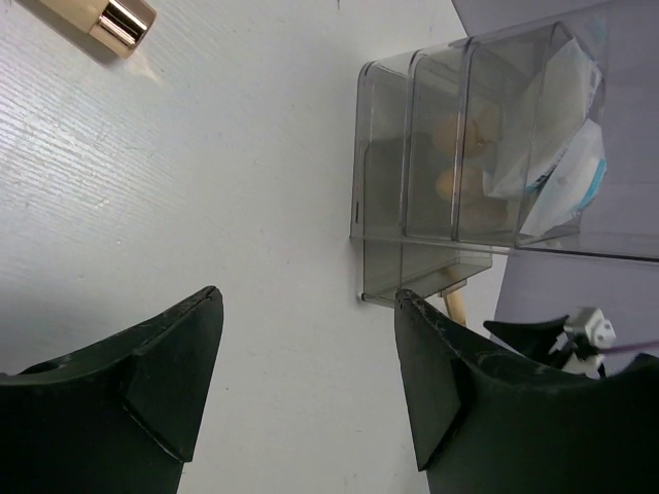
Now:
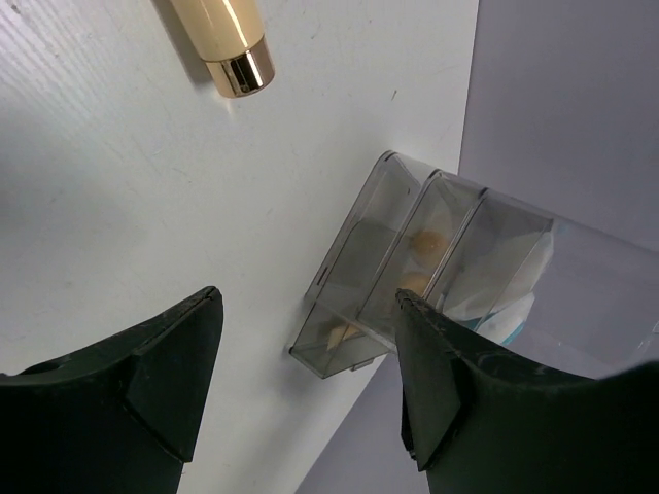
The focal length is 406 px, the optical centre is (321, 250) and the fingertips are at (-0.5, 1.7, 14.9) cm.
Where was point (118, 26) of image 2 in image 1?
[2, 38]
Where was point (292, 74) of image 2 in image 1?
[204, 20]
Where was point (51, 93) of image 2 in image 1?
out of view
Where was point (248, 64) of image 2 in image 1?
[120, 11]
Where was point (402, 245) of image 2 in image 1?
[417, 146]
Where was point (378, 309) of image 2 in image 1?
[425, 218]
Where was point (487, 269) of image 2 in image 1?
[525, 123]
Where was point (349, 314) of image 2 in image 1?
[397, 234]
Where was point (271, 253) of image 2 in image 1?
[283, 203]
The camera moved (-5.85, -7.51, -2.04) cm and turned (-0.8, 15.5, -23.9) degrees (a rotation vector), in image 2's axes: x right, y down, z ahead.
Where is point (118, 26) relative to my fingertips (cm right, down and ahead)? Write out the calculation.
In image 1: (2, 38)
Lens distortion: small
Corrected for the turn = (2, 38) rotated by (0.8, -15.5, 23.9) degrees = (-63, -197)
Shift in y = -197 - 26 = -223 px
Pixels from centre = -197 - 250 = -447 px
Depth = (focal length * move down - pixels from centre * move ahead) / shift = (406 * (-7.51) - (-447) * (-2.04)) / (-223) = (-3049.06 - 911.88) / (-223) = -3960.94 / (-223) = 17.8 cm
Right of the camera ~ -9.0 cm
Down from the camera ~ -10.0 cm
From the fingertips = (right, down, depth) - fingertips = (-9.0, -10.0, 17.8) - (-0.5, 1.7, 14.9) = (-8.5, -11.7, 2.9) cm
Between the fingers? no
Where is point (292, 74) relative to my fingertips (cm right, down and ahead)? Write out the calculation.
In image 1: (204, 20)
Lens distortion: small
Corrected for the turn = (204, 20) rotated by (0.8, -15.5, 23.9) degrees = (195, -62)
Shift in y = -62 - 74 = -136 px
Pixels from centre = -62 - 250 = -312 px
Depth = (focal length * move down - pixels from centre * move ahead) / shift = (406 * (-7.51) - (-312) * (-2.04)) / (-136) = (-3049.06 - 636.48) / (-136) = -3685.54 / (-136) = 27.1 cm
Right of the camera ~ -1.9 cm
Down from the camera ~ -11.9 cm
From the fingertips = (right, down, depth) - fingertips = (-1.9, -11.9, 27.1) - (-0.5, 1.7, 14.9) = (-1.4, -13.6, 12.2) cm
Between the fingers? no
